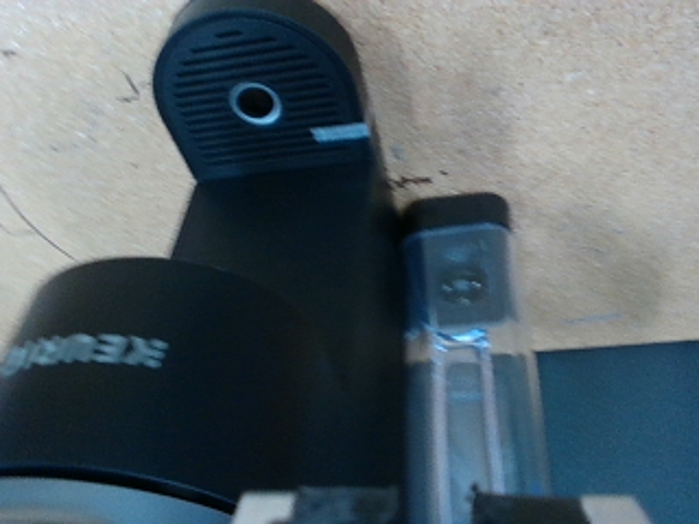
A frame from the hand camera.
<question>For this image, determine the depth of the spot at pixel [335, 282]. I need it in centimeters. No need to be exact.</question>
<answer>34 cm</answer>
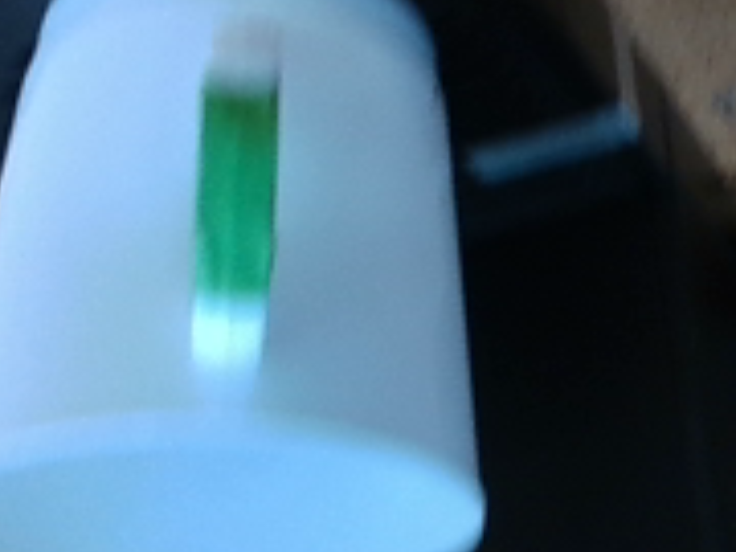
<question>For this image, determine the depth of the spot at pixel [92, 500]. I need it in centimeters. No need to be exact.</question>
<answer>16 cm</answer>
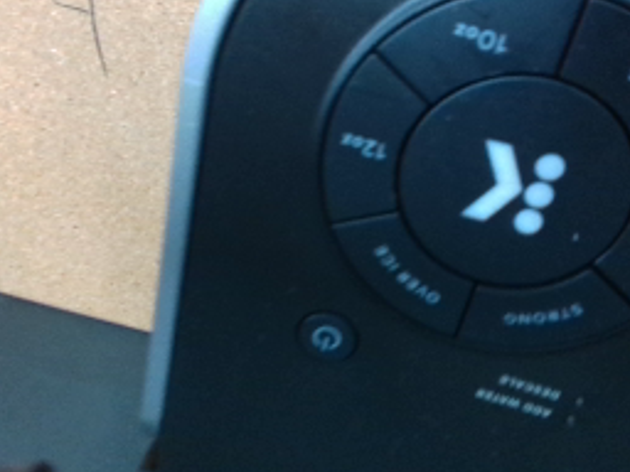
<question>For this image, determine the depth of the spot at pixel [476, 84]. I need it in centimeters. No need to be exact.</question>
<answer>12 cm</answer>
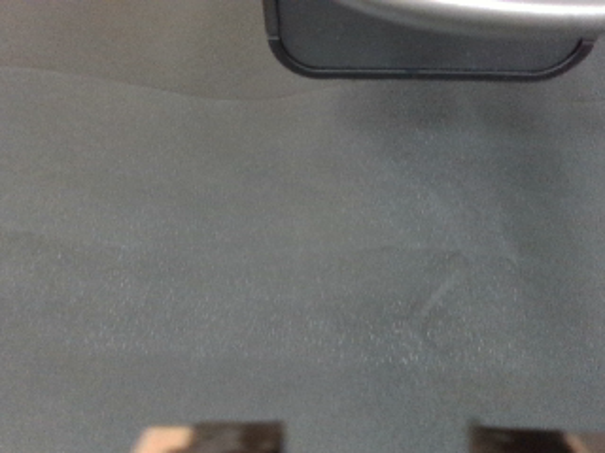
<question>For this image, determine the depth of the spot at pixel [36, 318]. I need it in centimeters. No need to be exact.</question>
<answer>28 cm</answer>
